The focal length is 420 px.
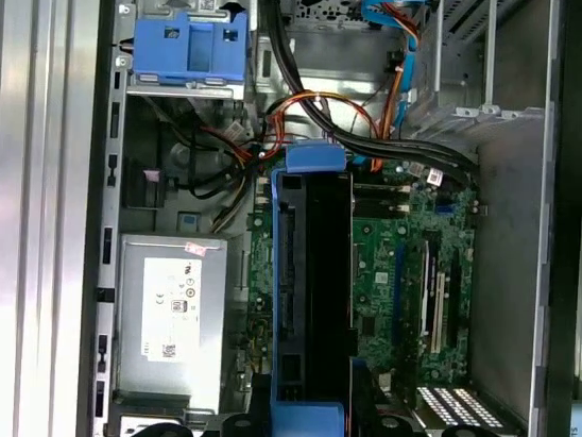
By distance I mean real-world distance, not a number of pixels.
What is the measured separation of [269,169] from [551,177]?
260 millimetres

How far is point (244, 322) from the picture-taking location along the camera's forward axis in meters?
0.46

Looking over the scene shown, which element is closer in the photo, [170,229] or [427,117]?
[427,117]

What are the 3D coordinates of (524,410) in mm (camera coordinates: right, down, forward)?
(200, 165, 358)

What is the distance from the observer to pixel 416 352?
388mm

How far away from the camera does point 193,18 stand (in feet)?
1.02

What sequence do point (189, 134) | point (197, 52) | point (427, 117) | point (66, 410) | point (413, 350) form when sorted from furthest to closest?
point (66, 410) > point (189, 134) > point (413, 350) > point (427, 117) > point (197, 52)

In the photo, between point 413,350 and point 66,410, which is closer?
point 413,350

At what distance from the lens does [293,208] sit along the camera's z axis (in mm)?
131

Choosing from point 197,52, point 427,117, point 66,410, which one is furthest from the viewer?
point 66,410

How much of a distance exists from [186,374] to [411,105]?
1.004 ft

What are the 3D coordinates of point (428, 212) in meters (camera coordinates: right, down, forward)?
(0.150, -0.007, 0.459)

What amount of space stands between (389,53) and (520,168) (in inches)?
6.82

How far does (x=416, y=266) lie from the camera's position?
40.1cm

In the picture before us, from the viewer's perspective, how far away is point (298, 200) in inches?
5.17

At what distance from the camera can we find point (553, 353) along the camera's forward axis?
0.998 ft

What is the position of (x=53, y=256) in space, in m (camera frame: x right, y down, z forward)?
(-0.268, 0.043, 0.467)

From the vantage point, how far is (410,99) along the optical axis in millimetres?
401

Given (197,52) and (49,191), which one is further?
(49,191)

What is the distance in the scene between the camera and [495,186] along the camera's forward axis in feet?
1.40

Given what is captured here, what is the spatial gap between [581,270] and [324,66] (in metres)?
0.38

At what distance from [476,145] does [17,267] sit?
0.53m

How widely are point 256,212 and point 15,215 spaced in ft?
0.90
